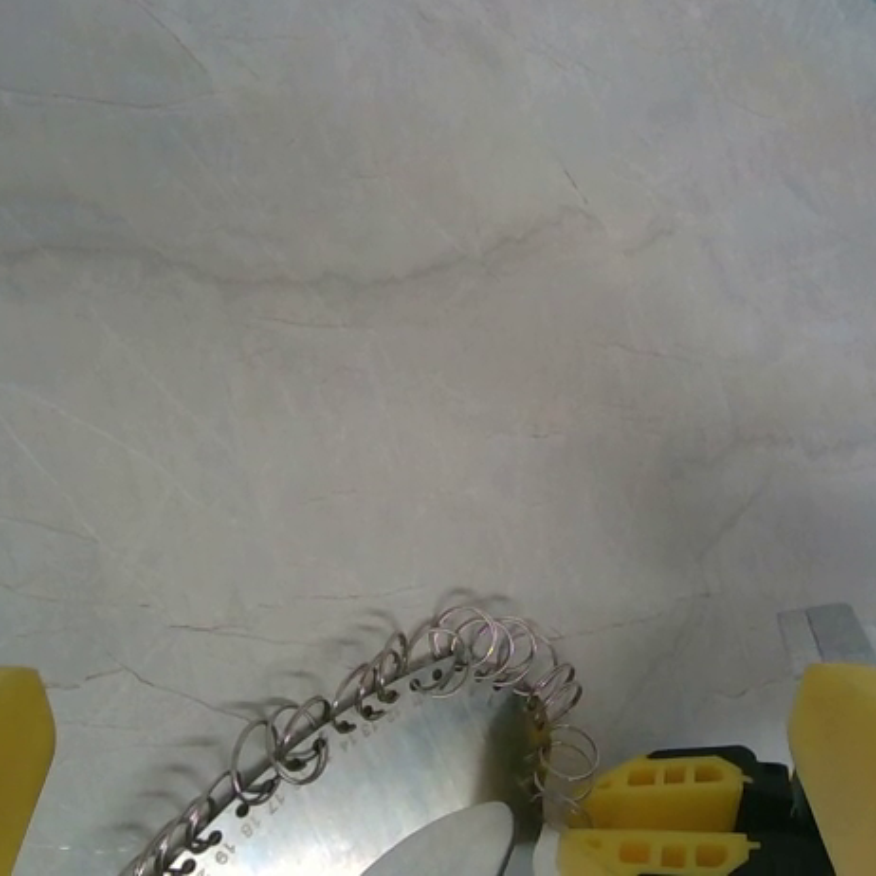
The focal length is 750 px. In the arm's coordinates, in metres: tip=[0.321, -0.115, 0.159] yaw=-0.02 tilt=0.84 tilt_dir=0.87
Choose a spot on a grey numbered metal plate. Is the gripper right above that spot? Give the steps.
Grey numbered metal plate: pixel (438, 757)
Spot straight below the gripper: (124, 619)
Error right in the picture ~ 0.107 m
Error up in the picture ~ -0.053 m
Picture right, in the arm's axes = (cos(yaw), sin(yaw)) = (cos(-0.02), sin(-0.02)) = (1.000, -0.020)
Picture up, in the arm's axes = (-sin(yaw), cos(yaw)) = (0.020, 1.000)
Move = error right * picture right + error up * picture up = 0.107 * (1.000, -0.020) + (-0.053) * (0.020, 1.000) = (0.106, -0.055) m
Target = tip + move = (0.321, -0.115) + (0.106, -0.055) = (0.427, -0.170) m
Distance to move = sqrt(0.106**2 + (-0.055)**2) = 0.119 m
Lined up (within 0.02 m)? 0.119 >= 0.02, so no
